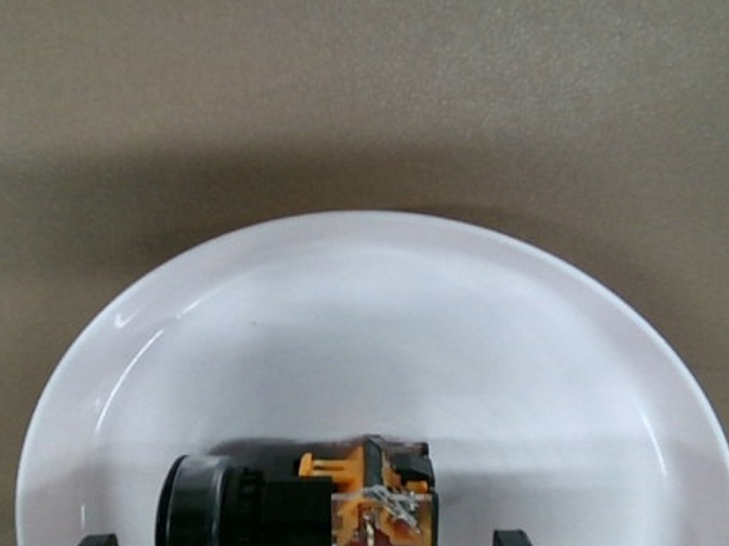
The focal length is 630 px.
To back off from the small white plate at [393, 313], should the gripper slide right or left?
left
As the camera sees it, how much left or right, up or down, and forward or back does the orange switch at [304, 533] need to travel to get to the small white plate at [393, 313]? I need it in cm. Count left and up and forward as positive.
[-2.3, 5.4, 1.0]
